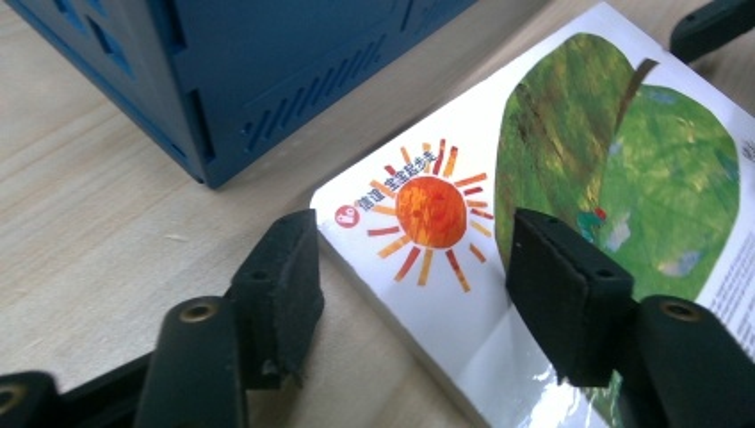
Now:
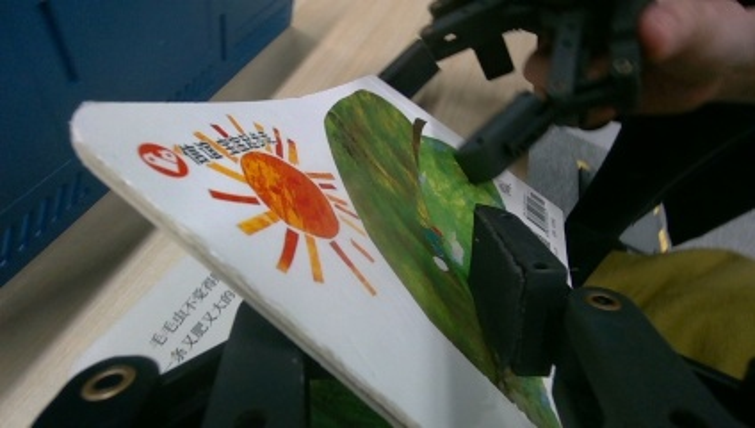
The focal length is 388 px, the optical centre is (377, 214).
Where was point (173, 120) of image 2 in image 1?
moved
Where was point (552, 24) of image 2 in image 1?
out of view
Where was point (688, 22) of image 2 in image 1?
out of view
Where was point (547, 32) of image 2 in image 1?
out of view
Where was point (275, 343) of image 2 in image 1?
on the gripper
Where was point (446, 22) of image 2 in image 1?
out of view
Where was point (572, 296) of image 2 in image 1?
on the gripper
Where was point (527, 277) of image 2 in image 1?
on the gripper
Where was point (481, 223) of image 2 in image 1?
on the gripper
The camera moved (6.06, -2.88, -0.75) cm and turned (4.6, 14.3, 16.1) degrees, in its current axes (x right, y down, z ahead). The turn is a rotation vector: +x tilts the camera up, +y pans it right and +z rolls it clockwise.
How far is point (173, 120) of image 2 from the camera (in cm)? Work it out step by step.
Same point in image 1: it moved, so can't triangulate
Depth ≈ 7.5 cm
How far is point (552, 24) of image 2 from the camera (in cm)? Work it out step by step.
Same point in image 1: out of view, so can't triangulate
Depth ≈ 17.2 cm
